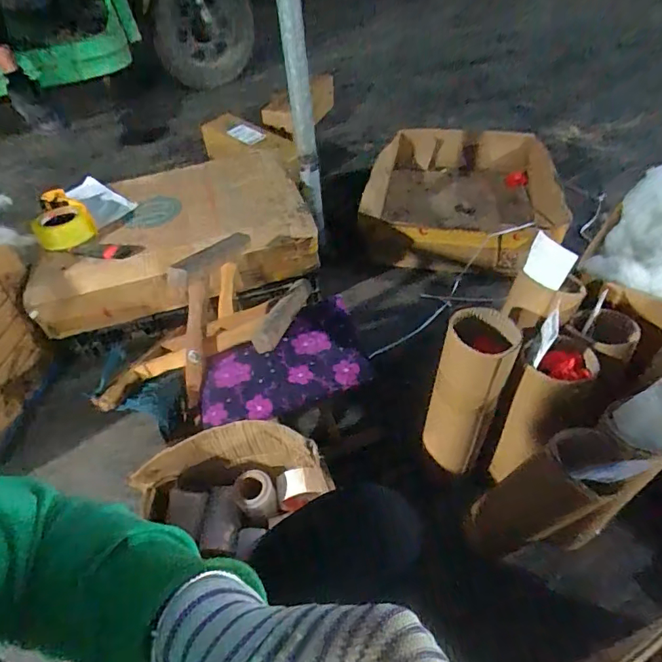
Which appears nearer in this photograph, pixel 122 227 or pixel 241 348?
pixel 241 348

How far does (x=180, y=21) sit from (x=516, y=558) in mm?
2090

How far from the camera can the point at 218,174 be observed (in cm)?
118.6

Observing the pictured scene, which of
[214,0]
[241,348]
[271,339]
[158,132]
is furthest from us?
[158,132]

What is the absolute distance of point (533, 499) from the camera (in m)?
0.731

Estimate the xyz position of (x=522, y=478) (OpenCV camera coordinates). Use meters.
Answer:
(0.289, 0.223, 0.729)

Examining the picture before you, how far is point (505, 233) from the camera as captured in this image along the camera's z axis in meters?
1.177

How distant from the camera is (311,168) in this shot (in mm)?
1192

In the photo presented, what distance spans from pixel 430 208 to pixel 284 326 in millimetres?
896

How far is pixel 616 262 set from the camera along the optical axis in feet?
2.372

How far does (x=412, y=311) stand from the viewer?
3.819ft

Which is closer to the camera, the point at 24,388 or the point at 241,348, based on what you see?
the point at 241,348

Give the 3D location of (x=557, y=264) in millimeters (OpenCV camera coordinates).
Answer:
(317, -93, 676)

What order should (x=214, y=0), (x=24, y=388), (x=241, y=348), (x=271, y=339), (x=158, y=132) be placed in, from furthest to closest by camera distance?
1. (x=158, y=132)
2. (x=214, y=0)
3. (x=24, y=388)
4. (x=241, y=348)
5. (x=271, y=339)

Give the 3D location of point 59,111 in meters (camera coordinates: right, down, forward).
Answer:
(-0.854, -0.689, 1.516)

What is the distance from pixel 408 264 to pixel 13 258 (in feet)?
2.912

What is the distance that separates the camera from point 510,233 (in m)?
1.175

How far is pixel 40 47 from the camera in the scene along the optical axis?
4.309 ft

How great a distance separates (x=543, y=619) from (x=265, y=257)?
2.629 feet

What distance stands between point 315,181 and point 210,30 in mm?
1029

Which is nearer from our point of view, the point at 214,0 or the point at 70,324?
the point at 70,324

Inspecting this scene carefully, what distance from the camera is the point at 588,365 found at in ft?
2.218

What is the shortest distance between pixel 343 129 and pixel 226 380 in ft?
5.306
